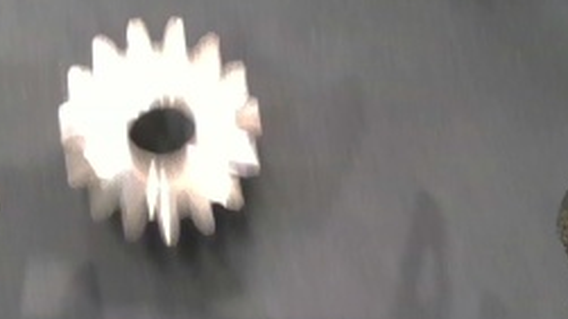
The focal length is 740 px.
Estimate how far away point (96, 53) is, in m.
0.161
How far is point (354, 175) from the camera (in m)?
0.189
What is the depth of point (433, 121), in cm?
19.1
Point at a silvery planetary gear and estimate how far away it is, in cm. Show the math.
Position in the image: (150, 96)
Endpoints: (62, 131), (259, 131)
Size in pixels = 259 - 62 = 197 px
Real size ~ 4.3 cm
Distance = focal length * real size / size in pixels = 740 * 4.3 / 197 = 16.2 cm
